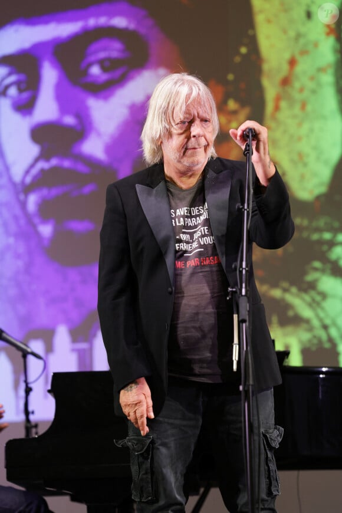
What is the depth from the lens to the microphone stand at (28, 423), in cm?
811.1
